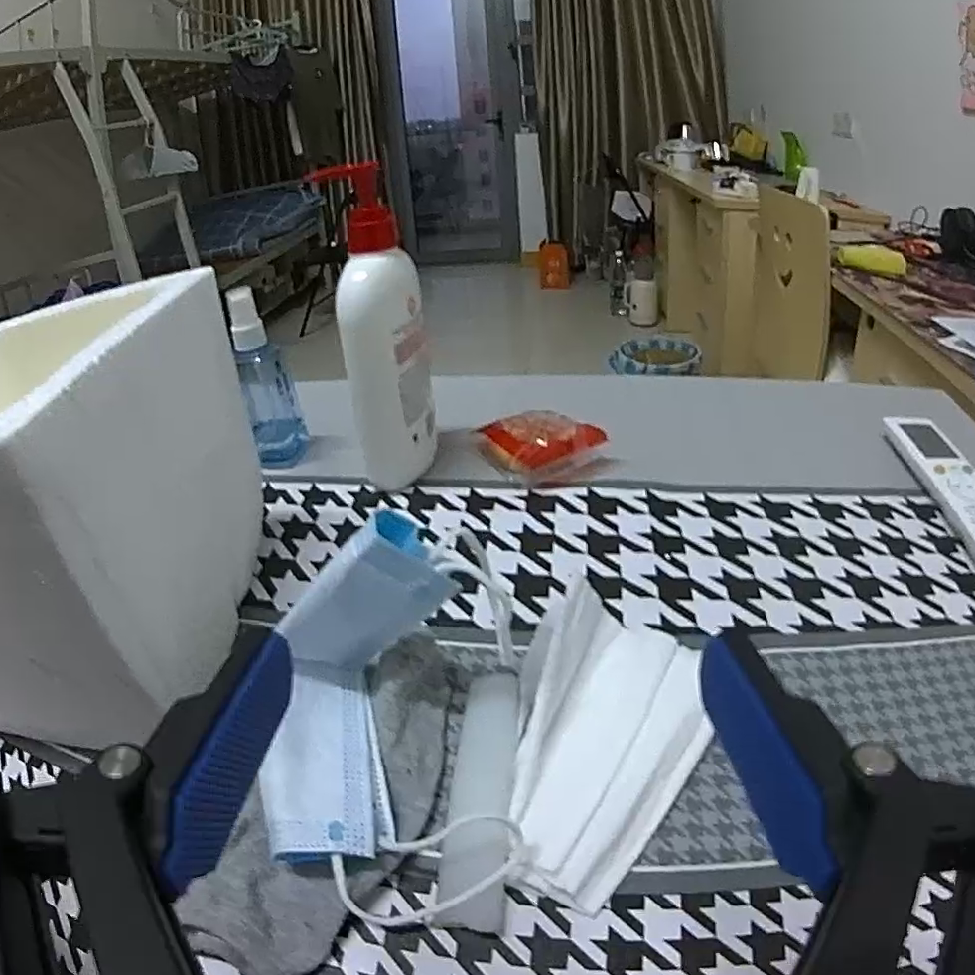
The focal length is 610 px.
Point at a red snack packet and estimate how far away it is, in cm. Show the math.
Position in the image: (544, 438)
Opposite edges: (487, 454), (602, 430)
Span in the image = √((602 − 487)² + (454 − 430)²) = 117 px
Actual span ≈ 7.6 cm
Distance = focal length × actual span ÷ span in the image = 610 × 7.6 ÷ 117 = 39.6 cm
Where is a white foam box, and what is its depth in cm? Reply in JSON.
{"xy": [58, 512], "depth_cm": 15.3}
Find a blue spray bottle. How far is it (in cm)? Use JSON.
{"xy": [266, 393], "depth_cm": 39.7}
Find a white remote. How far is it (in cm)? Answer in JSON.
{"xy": [971, 502], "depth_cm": 29.2}
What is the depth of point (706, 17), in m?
2.66
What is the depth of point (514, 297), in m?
3.16
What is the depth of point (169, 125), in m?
3.02
